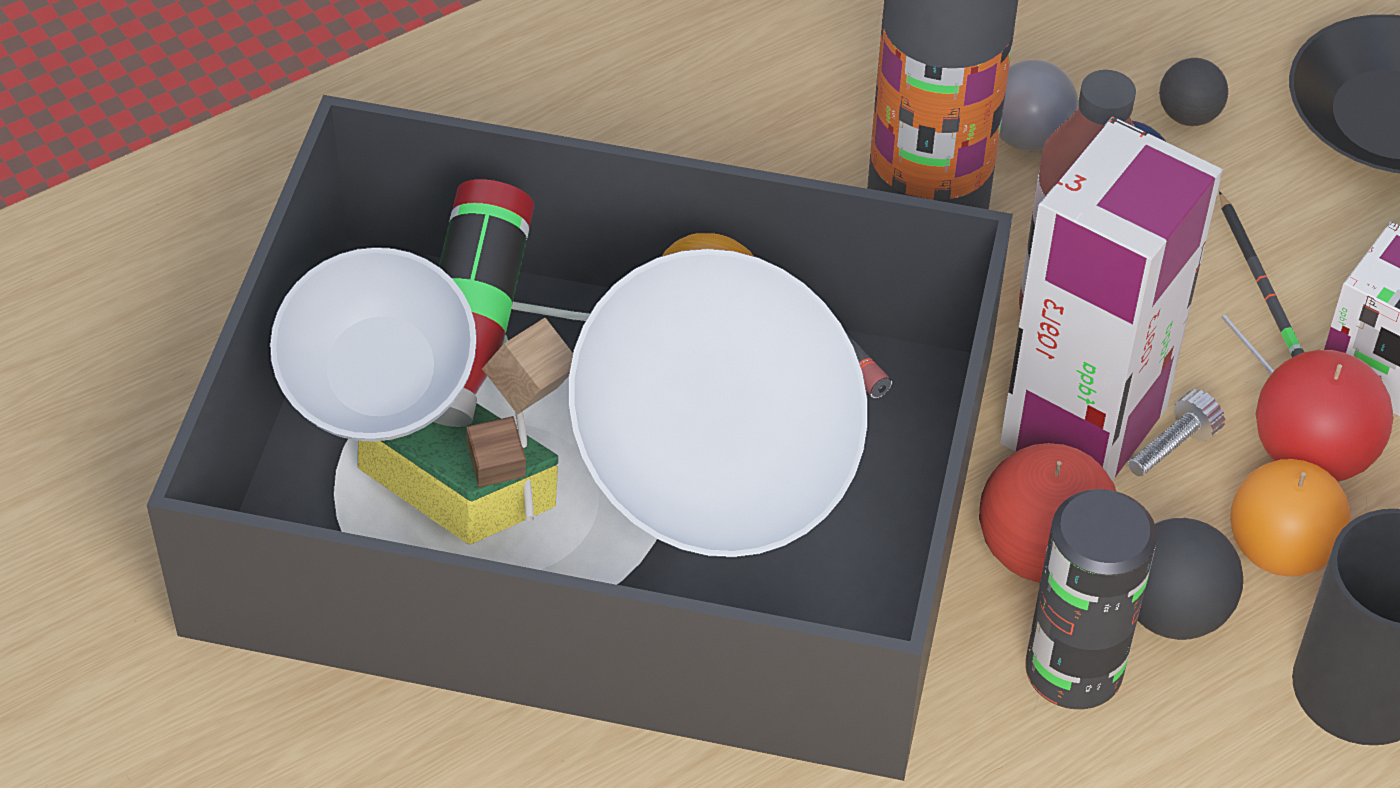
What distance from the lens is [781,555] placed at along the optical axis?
1.55 meters

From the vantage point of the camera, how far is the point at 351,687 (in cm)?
149.7

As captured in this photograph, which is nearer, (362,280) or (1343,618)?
(1343,618)

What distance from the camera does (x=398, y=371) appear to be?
1.52m

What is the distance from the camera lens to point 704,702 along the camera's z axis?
145.0cm

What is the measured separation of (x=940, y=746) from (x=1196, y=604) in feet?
0.51

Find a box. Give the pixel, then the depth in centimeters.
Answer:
(1109, 295), 146.2 centimeters

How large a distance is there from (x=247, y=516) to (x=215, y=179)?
0.37 metres

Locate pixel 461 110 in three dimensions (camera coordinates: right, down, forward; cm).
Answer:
(-15.1, -17.9, 176.6)

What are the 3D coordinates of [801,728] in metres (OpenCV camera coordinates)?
(0.053, 0.173, 1.449)

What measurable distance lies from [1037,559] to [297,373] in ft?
1.34

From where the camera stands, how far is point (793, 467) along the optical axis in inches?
59.88

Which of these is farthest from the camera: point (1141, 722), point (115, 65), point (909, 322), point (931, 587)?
point (115, 65)

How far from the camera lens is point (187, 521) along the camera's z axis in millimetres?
1425

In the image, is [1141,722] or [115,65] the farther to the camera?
[115,65]

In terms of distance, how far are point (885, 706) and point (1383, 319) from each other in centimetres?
38.9

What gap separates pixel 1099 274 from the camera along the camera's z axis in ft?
4.77

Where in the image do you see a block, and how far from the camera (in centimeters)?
(496,451), 146.9 centimeters

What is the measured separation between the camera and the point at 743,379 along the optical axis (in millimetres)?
1531
